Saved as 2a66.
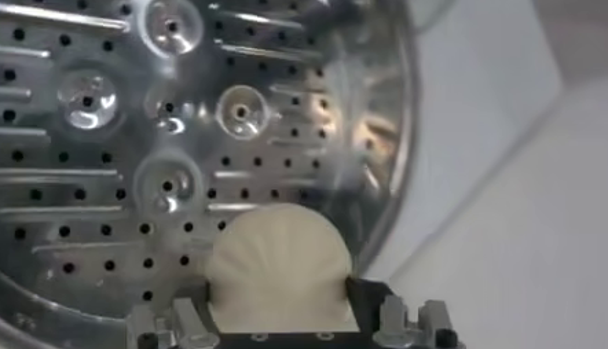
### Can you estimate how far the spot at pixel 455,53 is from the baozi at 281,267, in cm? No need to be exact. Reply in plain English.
The real-world distance between the baozi at 281,267 and the spot at pixel 455,53 is approximately 49 cm.

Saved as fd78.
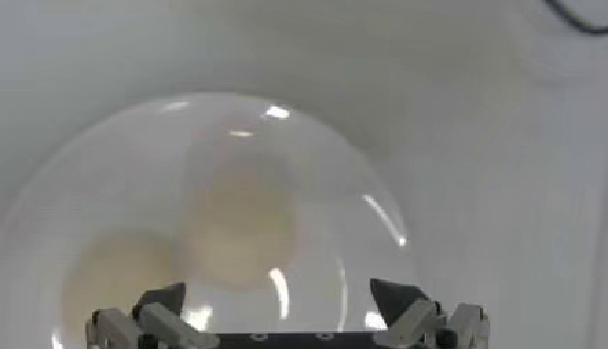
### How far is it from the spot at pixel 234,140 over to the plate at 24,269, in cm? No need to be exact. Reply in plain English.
Going straight from the spot at pixel 234,140 to the plate at 24,269 covers 17 cm.

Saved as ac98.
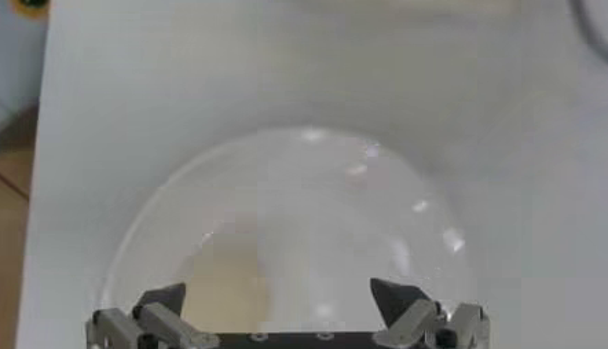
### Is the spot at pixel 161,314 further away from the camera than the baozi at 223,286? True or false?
false

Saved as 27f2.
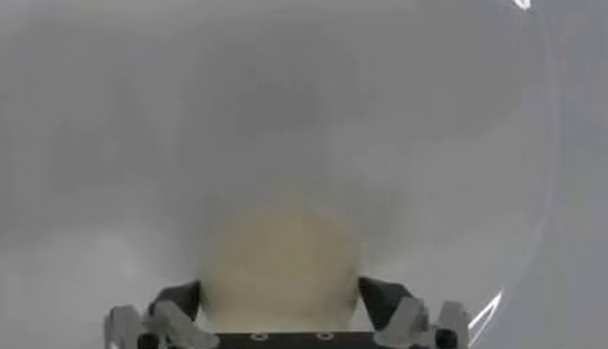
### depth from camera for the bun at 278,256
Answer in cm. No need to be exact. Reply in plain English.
Measured from the camera, the bun at 278,256 is 23 cm away.

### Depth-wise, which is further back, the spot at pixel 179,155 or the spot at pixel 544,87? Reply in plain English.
Of the pair the spot at pixel 179,155 and the spot at pixel 544,87, the one farther out is the spot at pixel 544,87.

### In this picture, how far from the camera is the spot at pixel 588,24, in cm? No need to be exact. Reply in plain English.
The camera is separated from the spot at pixel 588,24 by 28 cm.

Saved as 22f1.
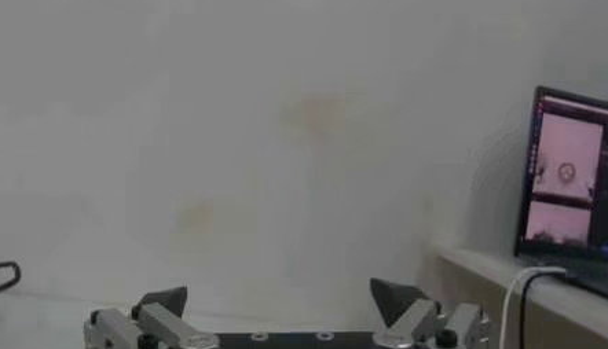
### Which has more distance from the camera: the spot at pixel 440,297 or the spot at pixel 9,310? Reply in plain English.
Of the pair the spot at pixel 9,310 and the spot at pixel 440,297, the one farther out is the spot at pixel 440,297.

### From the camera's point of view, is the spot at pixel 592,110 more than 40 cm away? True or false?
true

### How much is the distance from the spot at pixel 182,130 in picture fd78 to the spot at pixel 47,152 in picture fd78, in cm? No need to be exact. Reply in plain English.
The spot at pixel 47,152 in picture fd78 lies at a distance from the spot at pixel 182,130 in picture fd78 of about 9 cm.

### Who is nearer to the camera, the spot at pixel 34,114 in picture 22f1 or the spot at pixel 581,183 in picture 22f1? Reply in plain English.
Checking the spot at pixel 34,114 in picture 22f1 against the spot at pixel 581,183 in picture 22f1, the one with less depth is the spot at pixel 34,114 in picture 22f1.

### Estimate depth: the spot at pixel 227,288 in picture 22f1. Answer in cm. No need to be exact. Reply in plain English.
Relative to the camera, the spot at pixel 227,288 in picture 22f1 sits at a depth of 68 cm.

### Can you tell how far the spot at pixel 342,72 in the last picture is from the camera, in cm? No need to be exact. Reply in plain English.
The depth of the spot at pixel 342,72 in the last picture is 71 cm.

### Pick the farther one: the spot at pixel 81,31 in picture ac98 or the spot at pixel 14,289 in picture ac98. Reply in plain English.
Of the spot at pixel 81,31 in picture ac98 and the spot at pixel 14,289 in picture ac98, the one sitting further away is the spot at pixel 14,289 in picture ac98.

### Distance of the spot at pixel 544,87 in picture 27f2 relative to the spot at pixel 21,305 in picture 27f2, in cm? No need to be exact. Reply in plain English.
The direct distance between the spot at pixel 21,305 in picture 27f2 and the spot at pixel 544,87 in picture 27f2 works out to 30 cm.

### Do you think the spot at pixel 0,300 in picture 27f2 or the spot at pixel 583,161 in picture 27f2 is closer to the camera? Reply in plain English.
In the depth comparison of the spot at pixel 0,300 in picture 27f2 and the spot at pixel 583,161 in picture 27f2, the closer one is the spot at pixel 0,300 in picture 27f2.

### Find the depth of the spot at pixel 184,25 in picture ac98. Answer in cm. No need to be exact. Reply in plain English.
Seen from the camera, the spot at pixel 184,25 in picture ac98 lies at a depth of 37 cm.

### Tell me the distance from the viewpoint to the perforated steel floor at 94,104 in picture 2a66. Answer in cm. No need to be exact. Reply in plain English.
Along the camera's viewing axis, the perforated steel floor at 94,104 in picture 2a66 is 27 cm out.

